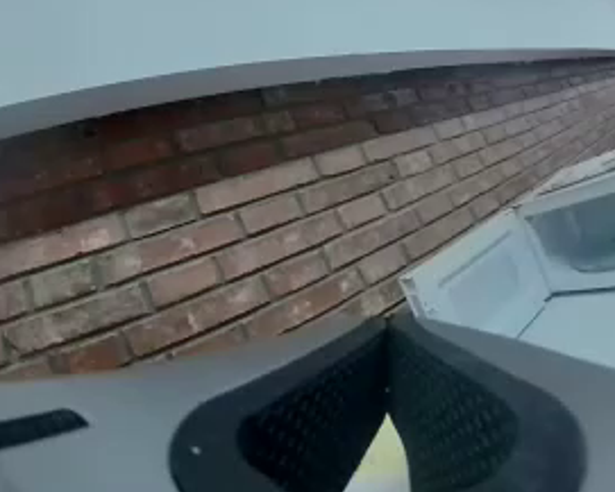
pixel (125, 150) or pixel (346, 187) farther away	pixel (346, 187)
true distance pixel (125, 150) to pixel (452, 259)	62 centimetres
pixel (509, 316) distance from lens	64 centimetres
